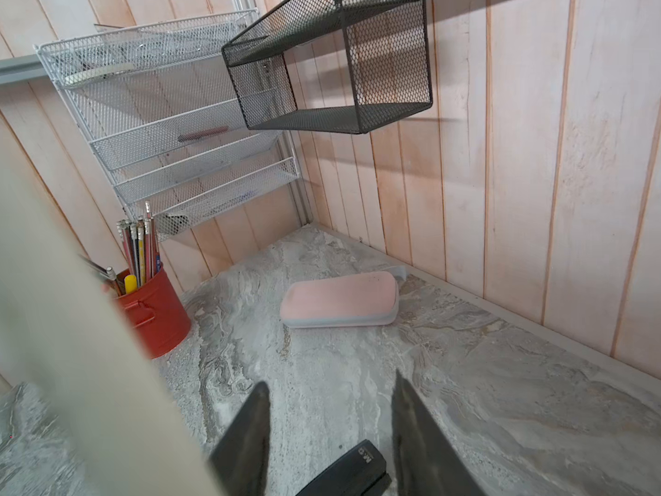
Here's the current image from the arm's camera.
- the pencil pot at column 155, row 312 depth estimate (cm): 47.4
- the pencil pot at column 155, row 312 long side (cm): 10.9
